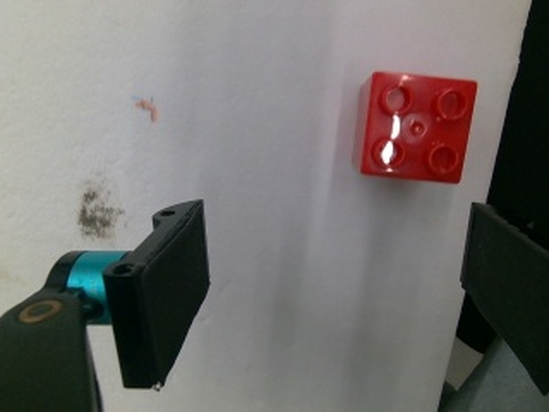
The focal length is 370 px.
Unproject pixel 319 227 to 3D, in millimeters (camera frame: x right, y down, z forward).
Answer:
(20, 9, 162)

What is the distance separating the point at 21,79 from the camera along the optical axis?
17.2cm

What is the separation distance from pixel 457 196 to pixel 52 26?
187 mm

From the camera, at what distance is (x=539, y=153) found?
0.22m

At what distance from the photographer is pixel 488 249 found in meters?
0.09

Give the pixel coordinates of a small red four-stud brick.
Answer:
[416, 129]

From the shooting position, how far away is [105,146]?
0.17 m

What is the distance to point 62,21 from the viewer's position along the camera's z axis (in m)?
0.16

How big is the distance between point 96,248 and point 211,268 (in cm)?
5.7

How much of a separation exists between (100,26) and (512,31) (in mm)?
166

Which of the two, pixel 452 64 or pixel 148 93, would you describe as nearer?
pixel 452 64

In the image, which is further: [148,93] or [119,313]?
[148,93]

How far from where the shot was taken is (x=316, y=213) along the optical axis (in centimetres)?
16.1

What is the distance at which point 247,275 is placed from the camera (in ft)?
0.56

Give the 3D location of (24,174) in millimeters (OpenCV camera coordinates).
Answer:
(-116, -15, 181)

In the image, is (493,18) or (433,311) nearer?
(493,18)

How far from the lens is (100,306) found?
0.08 metres

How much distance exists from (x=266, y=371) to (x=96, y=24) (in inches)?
6.81
